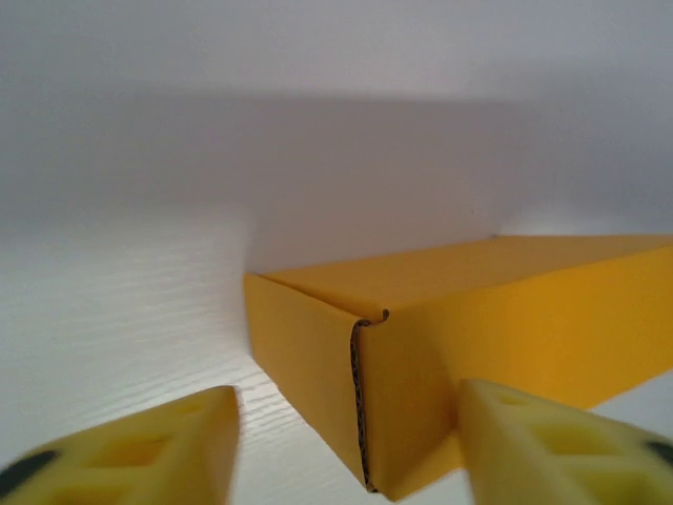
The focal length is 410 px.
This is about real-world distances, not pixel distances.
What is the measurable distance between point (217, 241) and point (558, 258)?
0.13 meters

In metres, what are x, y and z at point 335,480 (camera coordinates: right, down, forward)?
(0.002, 0.118, 0.213)

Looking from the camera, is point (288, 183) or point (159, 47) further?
point (288, 183)

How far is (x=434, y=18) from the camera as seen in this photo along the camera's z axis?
8.20 inches

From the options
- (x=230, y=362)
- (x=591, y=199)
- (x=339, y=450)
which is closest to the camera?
(x=339, y=450)

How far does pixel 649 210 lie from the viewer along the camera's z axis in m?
0.33

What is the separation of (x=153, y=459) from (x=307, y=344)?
0.05 m

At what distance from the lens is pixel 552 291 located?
0.12m

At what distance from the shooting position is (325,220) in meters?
0.19

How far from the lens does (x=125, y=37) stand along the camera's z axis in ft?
0.48

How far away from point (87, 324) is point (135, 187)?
0.175ft

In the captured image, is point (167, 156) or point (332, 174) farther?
point (332, 174)

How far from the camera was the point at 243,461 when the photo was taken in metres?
0.19

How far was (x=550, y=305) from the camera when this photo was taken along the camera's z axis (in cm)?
12.2

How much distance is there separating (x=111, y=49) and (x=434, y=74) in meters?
0.15

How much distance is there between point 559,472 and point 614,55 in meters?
0.32

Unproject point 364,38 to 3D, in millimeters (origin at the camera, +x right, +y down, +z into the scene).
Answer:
(15, -100, 191)

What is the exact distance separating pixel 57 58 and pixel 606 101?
321 millimetres

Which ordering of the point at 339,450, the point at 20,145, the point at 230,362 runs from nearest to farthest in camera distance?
the point at 339,450
the point at 20,145
the point at 230,362

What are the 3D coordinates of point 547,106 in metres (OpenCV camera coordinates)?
(0.134, -0.091, 0.256)

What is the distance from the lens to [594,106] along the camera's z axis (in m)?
0.28

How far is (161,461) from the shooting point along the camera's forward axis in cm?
6.7

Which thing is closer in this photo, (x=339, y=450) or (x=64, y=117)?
(x=339, y=450)
